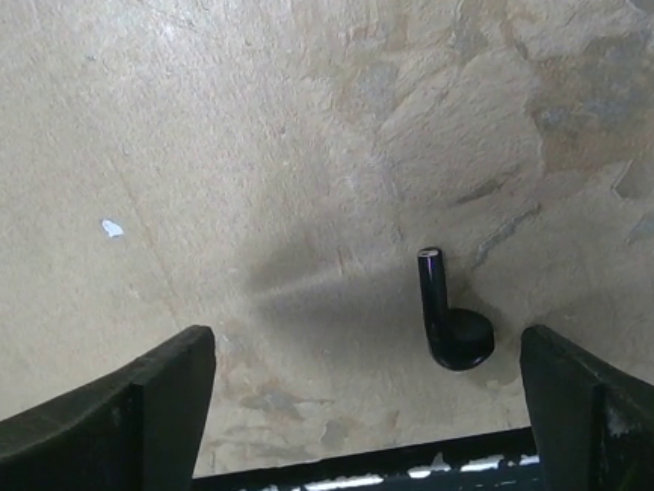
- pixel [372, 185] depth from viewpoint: 5.4 inches
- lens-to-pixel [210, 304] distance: 6.6 inches
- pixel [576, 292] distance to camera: 5.4 inches
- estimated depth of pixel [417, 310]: 5.9 inches
